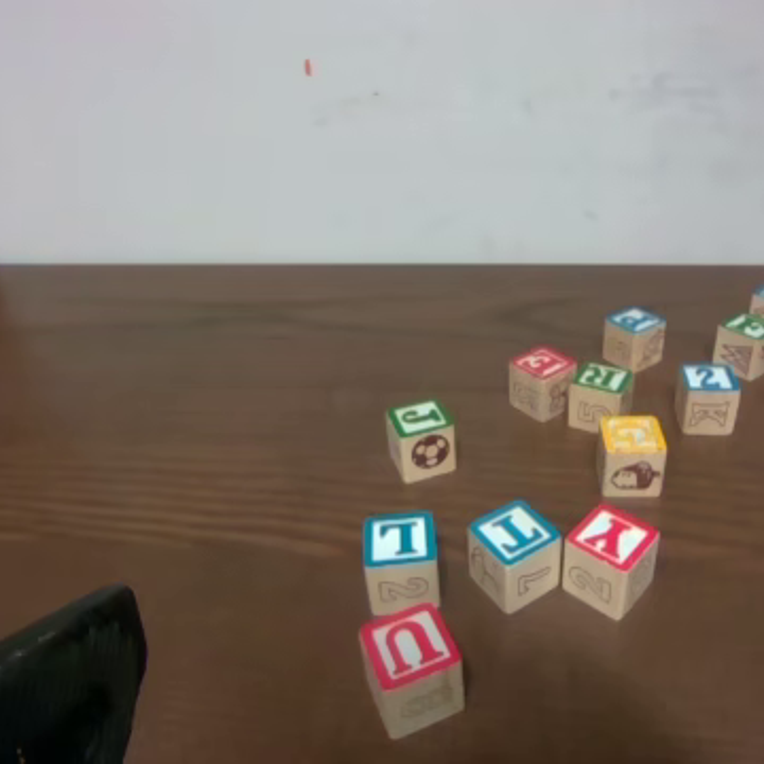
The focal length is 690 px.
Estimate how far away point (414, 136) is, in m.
0.571
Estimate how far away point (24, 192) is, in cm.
62.7
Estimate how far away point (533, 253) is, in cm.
61.4
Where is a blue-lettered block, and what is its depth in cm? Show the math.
Position in the image: (400, 533)
Edge pixels: (366, 566), (435, 559)
Size in pixels = √((435 − 366)² + (566 − 559)²) = 69 px
Real size ≈ 2.9 cm
Depth = focal length × real size ÷ size in pixels = 690 × 2.9 ÷ 69 = 29.0 cm
